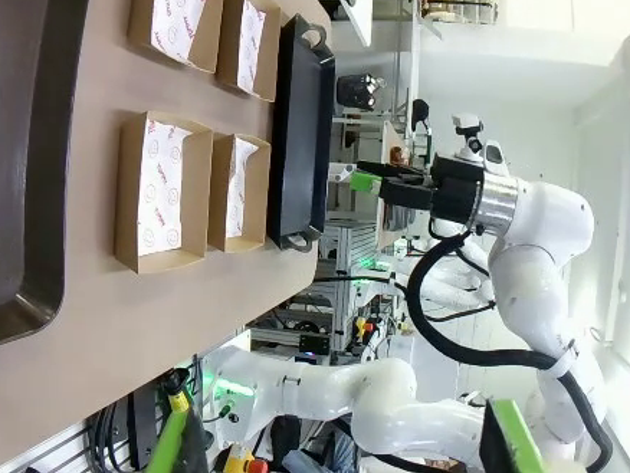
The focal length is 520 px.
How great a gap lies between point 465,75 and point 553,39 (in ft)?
2.969

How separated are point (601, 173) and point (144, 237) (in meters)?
4.815

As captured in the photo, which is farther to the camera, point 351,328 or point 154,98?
point 351,328

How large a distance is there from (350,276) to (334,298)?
0.140 meters

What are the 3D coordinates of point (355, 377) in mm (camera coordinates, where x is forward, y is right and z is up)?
(1009, 80, -280)

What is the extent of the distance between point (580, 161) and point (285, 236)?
14.906 ft

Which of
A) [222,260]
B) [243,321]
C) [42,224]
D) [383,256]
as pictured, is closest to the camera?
[42,224]

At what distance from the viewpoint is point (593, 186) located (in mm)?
4424

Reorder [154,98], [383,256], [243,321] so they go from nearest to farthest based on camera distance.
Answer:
1. [154,98]
2. [243,321]
3. [383,256]

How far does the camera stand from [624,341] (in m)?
3.547

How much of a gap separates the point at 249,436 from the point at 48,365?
765 mm

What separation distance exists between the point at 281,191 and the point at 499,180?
1.092 feet

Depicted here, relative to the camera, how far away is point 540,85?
176.02 inches

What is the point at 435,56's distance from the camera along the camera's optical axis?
4.485 m

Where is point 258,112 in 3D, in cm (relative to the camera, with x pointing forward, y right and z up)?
(75.1, -8.4, 18.2)

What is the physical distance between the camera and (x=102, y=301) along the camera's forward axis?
0.436m

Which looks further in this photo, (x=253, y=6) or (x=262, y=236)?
(x=262, y=236)

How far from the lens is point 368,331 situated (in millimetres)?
2743

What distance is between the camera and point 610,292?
391.6 cm

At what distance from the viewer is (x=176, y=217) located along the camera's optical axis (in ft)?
1.806

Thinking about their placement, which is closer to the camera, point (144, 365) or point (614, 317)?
point (144, 365)

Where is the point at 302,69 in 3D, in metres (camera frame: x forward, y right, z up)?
(0.912, -0.024, 0.302)

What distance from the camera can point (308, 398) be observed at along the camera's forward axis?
0.999 meters
